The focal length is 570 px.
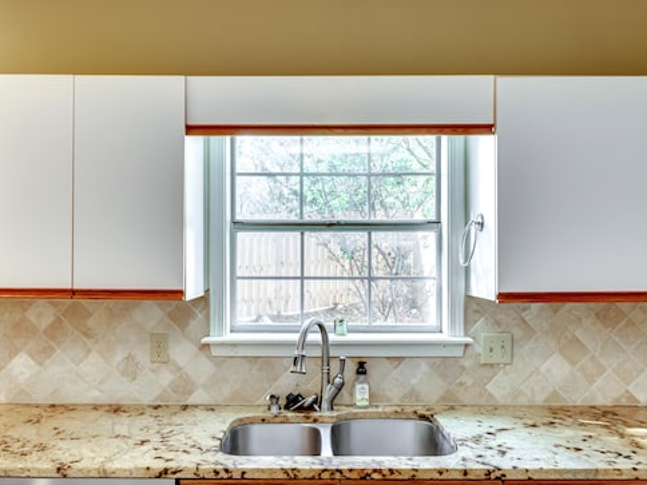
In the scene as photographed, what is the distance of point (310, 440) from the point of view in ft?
6.75

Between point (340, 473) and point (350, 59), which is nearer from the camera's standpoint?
point (340, 473)

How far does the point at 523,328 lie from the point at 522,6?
128 centimetres

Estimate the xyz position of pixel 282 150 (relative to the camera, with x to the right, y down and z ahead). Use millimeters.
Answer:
(-171, -387, 2376)

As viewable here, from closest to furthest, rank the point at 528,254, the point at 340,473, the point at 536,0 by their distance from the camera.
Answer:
the point at 340,473, the point at 528,254, the point at 536,0

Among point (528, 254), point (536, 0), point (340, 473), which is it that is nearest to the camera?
point (340, 473)

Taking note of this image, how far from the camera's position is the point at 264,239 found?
7.76ft

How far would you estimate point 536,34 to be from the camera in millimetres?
2262

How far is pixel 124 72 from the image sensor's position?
2.26 metres

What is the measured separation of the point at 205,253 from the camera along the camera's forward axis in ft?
7.44

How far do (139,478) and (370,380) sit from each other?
3.16ft

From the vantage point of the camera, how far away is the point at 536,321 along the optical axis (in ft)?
7.36

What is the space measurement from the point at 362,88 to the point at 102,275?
3.57 ft

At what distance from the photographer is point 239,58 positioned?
2.26 m

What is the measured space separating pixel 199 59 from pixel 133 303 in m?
1.01

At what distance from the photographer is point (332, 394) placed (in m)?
2.12

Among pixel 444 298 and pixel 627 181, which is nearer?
pixel 627 181

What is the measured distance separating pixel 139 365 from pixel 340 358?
795 millimetres

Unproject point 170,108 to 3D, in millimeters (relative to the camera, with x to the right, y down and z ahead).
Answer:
(-517, -451, 1905)

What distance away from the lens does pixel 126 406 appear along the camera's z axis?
2.19 meters

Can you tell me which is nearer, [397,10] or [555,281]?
[555,281]

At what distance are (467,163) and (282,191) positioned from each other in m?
0.76

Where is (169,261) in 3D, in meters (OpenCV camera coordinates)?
(-0.52, 0.06, 1.91)
